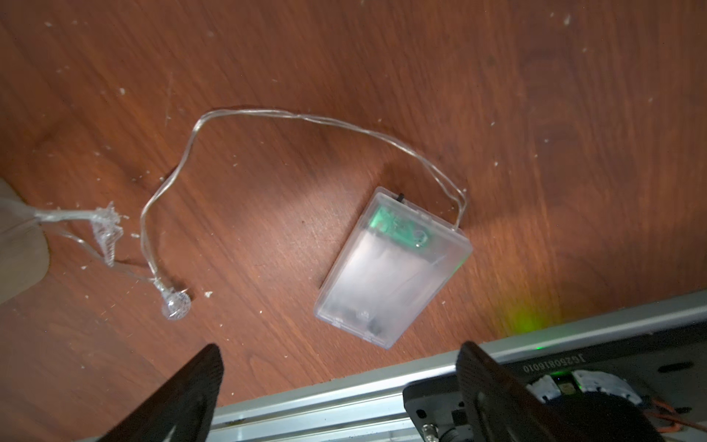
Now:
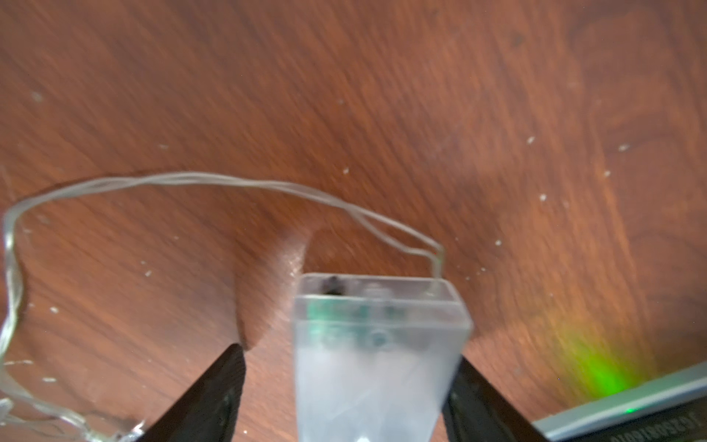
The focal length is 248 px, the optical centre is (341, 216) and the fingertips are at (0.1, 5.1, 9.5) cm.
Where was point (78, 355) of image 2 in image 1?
[165, 219]
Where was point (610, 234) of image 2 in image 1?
[535, 199]
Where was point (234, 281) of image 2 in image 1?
[290, 182]
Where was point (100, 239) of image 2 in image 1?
[212, 133]
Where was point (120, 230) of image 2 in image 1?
[228, 130]
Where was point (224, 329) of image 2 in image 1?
[272, 218]
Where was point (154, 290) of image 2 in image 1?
[235, 178]
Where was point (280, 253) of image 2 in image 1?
[326, 169]
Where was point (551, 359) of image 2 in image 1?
[489, 291]
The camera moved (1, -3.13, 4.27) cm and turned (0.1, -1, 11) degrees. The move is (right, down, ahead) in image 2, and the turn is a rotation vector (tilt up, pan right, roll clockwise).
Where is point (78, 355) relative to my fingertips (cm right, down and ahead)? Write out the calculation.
In image 1: (165, 219)
Lens distortion: small, but non-square pixels can throw off triangulation
Depth ≈ 9.9 cm
Right of the camera ≈ -10.5 cm
Down from the camera ≈ 5.2 cm
From the fingertips = (right, down, depth) - fingertips = (-10.5, 5.2, 9.9) - (0.1, 5.1, 9.5) = (-10.6, 0.1, 0.4) cm
Is that point where the fingertips would close? no
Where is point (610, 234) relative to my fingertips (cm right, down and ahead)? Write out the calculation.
In image 1: (535, 199)
Lens distortion: small
Without the rotation = (535, 199) rotated by (-0.1, 1, -11) degrees = (535, 162)
Shift in x = 535 - 610 = -75 px
Pixels from centre = 535 - 341 = 194 px
Depth = (focal length · move right - pixels from centre · move ahead) / shift = (248 · 1 - 194 · 4.27) / (-75) = (248 - 828.38) / (-75) = -580.38 / (-75) = 7.7 cm
Right of the camera = (x - centre x) · depth / focal length = (610 - 341) · 7.7 / 248 = 8.4 cm
Down from the camera = (y - centre y) · depth / focal length = (234 - 216) · 7.7 / 248 = 0.6 cm
From the fingertips = (right, down, depth) - fingertips = (8.4, 0.6, 7.7) - (0.1, 5.1, 9.5) = (8.3, -4.5, -1.8) cm
Is that point where the fingertips would close? no
